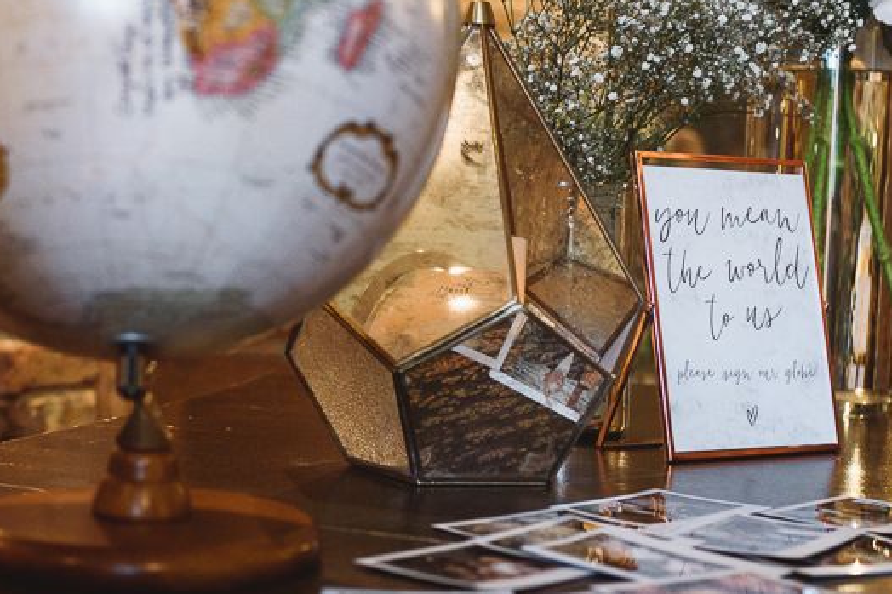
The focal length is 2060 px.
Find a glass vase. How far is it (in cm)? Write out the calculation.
Location: (853, 196)
Edges: (863, 26), (867, 411)
Size in pixels = √((867 - 863)² + (411 - 26)²) = 385 px
Real size ≈ 25.2 cm
Depth = focal length · real size / size in pixels = 2060 · 25.2 / 385 = 134.8 cm
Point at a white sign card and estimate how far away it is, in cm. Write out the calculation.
Location: (736, 307)
Edges: (709, 157), (760, 450)
Size in pixels = √((760 - 709)² + (450 - 157)²) = 297 px
Real size ≈ 17.4 cm
Depth = focal length · real size / size in pixels = 2060 · 17.4 / 297 = 120.7 cm
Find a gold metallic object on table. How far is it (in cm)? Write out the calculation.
Location: (477, 303)
Edges: (429, 480), (491, 7)
Size in pixels = √((491 - 429)² + (480 - 7)²) = 477 px
Real size ≈ 24.4 cm
Depth = focal length · real size / size in pixels = 2060 · 24.4 / 477 = 105.4 cm
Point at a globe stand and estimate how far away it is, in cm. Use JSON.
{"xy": [142, 521], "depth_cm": 88.2}
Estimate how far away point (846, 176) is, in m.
1.35
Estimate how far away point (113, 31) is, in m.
0.80
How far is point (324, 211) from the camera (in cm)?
84.1
